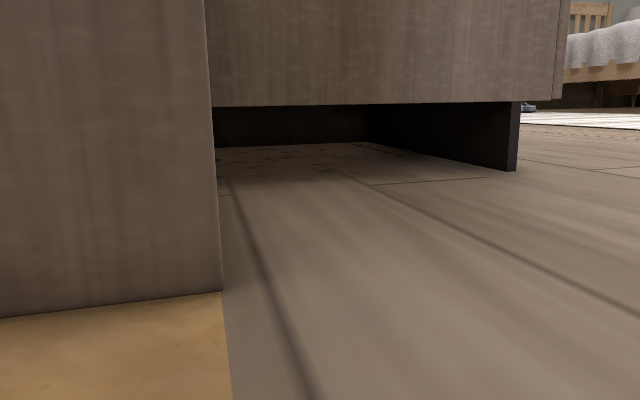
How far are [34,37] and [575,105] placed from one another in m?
5.295

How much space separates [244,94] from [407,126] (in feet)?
1.623

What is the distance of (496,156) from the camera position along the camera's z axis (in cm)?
64.9

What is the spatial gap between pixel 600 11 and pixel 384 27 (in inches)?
197.49

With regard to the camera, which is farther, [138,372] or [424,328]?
[424,328]

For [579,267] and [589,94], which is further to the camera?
[589,94]

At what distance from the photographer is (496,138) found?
646mm

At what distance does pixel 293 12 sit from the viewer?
0.508 metres

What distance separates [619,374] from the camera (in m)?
0.164

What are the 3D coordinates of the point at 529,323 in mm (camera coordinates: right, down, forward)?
(98, 58, 203)

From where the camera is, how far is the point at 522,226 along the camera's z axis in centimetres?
35.8

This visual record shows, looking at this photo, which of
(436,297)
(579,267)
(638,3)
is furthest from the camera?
(638,3)

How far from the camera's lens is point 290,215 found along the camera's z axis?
1.335ft

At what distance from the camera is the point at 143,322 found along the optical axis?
8.27 inches

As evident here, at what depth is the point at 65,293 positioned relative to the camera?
0.220 meters

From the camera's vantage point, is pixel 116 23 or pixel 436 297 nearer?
pixel 116 23

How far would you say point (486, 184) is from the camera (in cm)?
54.0

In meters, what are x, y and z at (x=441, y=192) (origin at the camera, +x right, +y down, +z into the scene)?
(0.139, -0.009, 0.497)

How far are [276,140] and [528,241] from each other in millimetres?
838

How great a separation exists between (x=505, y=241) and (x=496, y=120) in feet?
1.235

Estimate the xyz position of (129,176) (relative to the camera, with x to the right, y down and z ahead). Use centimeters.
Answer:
(-9.5, -1.2, 21.7)

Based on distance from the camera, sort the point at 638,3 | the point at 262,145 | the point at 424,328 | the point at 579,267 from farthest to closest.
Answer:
the point at 638,3 → the point at 262,145 → the point at 579,267 → the point at 424,328

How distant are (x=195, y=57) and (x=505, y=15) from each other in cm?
50.9
